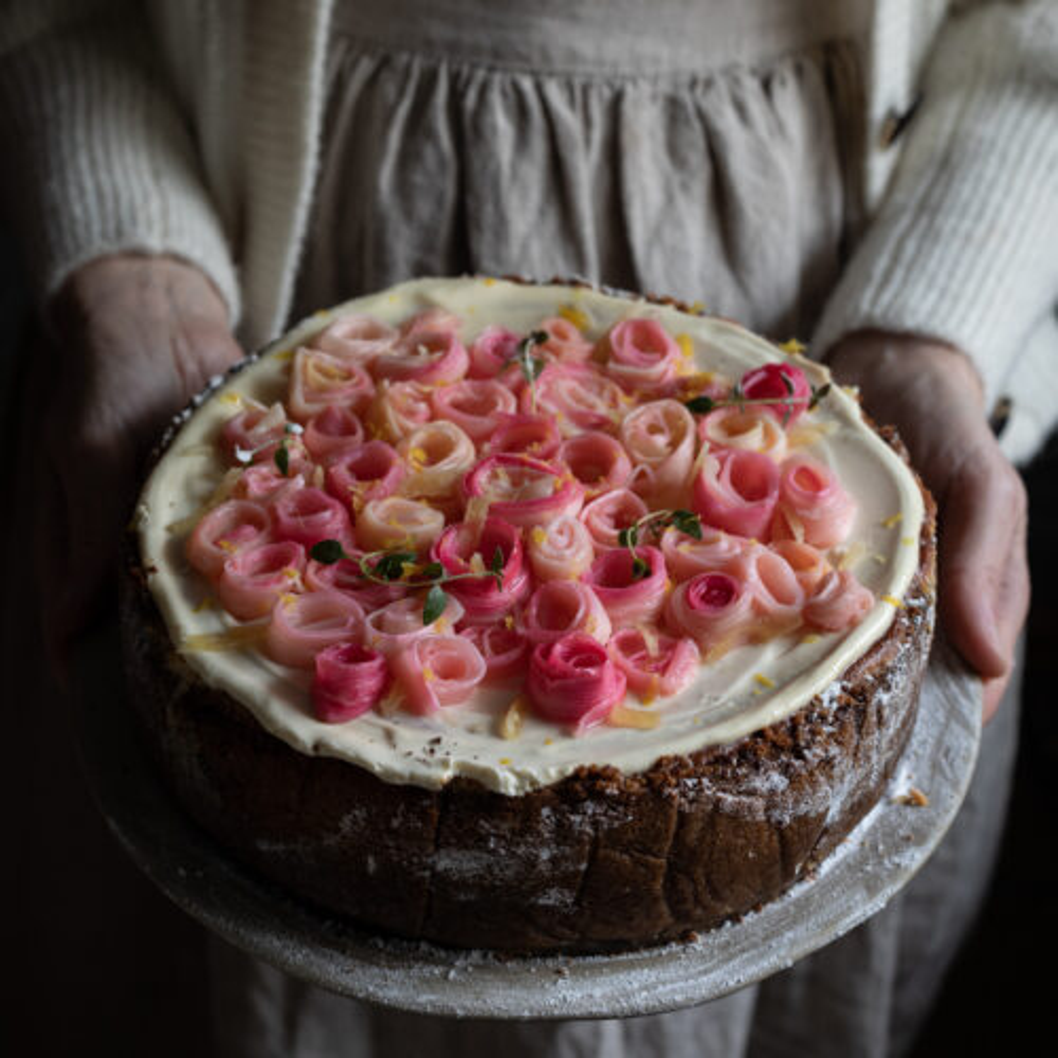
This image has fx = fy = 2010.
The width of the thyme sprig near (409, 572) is 2.2 cm.
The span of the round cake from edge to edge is 23.8 cm.
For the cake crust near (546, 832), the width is 19.6 cm.
